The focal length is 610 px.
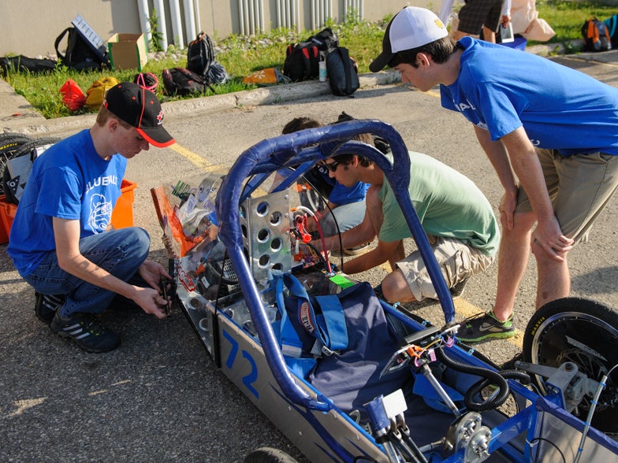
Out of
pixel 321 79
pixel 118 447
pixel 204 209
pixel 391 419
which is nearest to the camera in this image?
pixel 391 419

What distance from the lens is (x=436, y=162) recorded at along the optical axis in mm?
3433

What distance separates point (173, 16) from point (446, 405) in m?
8.58

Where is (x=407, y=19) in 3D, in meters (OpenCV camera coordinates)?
(0.43, -0.92, 2.66)

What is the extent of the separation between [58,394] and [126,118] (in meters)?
1.41

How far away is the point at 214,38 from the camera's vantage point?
33.1 ft

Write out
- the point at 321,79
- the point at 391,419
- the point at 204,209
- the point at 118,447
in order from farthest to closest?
the point at 321,79, the point at 204,209, the point at 118,447, the point at 391,419

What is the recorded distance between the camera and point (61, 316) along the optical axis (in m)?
3.38

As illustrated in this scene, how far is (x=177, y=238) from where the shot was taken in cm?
355

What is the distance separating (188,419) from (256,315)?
0.98 m

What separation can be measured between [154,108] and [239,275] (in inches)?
49.0

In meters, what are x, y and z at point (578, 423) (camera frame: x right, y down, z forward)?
(0.94, 0.67, 2.14)

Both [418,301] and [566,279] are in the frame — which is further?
[418,301]

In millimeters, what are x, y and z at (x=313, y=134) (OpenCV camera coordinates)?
(16, -353, 2227)

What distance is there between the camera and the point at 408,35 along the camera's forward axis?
264 cm

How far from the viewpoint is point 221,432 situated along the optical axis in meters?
2.86

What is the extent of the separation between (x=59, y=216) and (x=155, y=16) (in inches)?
284

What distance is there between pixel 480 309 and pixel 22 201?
2702 millimetres

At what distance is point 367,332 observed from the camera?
9.38 ft

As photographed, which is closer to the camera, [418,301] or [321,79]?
[418,301]

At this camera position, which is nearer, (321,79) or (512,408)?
(512,408)

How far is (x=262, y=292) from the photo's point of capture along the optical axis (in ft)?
9.98

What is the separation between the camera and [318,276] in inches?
131
